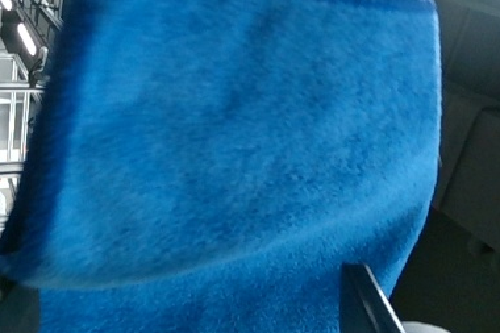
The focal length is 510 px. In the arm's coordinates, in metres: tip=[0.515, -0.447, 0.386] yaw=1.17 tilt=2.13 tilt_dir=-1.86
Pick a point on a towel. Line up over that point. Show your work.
Towel: pixel (237, 124)
Spot straight below the gripper: (92, 316)
Gap right in the picture ≈ 0.029 m
Gap up in the picture ≈ -0.055 m, after correcting for the viewing angle (in raw pixels, the point is above the landing spot)
Picture right, in the arm's axes = (cos(yaw), sin(yaw)) = (cos(1.17), sin(1.17)) = (0.390, 0.921)
Picture up, in the arm's axes = (-sin(yaw), cos(yaw)) = (-0.921, 0.390)
Move = gap right × picture right + gap up × picture up = 0.029 × (0.390, 0.921) + (-0.055) × (-0.921, 0.390) = (0.062, 0.005) m
Goal = tip + move = (0.515, -0.447) + (0.062, 0.005) = (0.577, -0.442) m
Length of the move = √(0.062² + 0.005²) = 0.062 m
Already lined up (within 0.02 m)? 0.062 ≥ 0.02, so no
